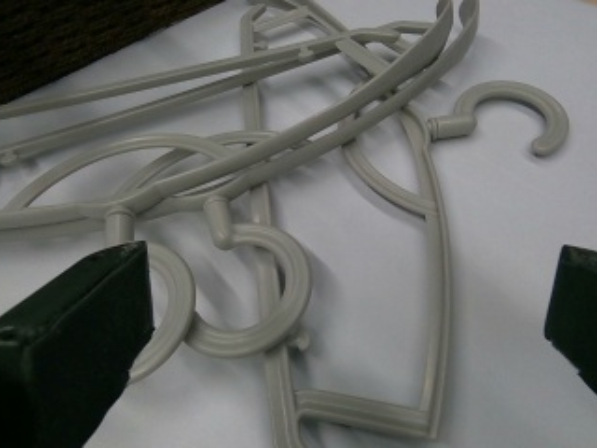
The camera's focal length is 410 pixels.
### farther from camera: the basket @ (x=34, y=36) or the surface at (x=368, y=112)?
The basket @ (x=34, y=36)

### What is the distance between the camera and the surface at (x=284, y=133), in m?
0.218m

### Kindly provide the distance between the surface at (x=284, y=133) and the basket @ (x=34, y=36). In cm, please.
20.9cm

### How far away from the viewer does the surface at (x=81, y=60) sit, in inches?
12.4in

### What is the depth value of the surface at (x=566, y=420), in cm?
15.3cm

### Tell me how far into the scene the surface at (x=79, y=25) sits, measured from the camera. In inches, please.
11.9in

